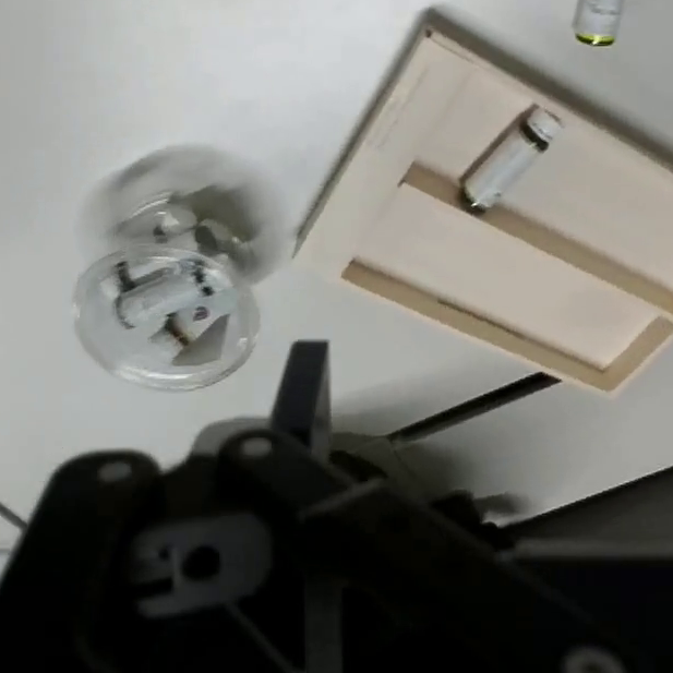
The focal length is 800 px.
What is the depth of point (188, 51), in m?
0.487
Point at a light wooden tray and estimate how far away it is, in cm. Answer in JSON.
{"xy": [575, 276], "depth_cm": 59.7}
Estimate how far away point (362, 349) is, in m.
0.639
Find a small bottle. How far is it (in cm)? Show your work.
Pixel: (521, 145)
Edges: (466, 205), (552, 116)
Size in pixels = sqrt((552 - 466)^2 + (205 - 116)^2) = 124 px
Actual size: about 8.0 cm
Distance from the camera = focal length * actual size / size in pixels = 800 * 8.0 / 124 = 51.6 cm
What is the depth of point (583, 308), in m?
0.616
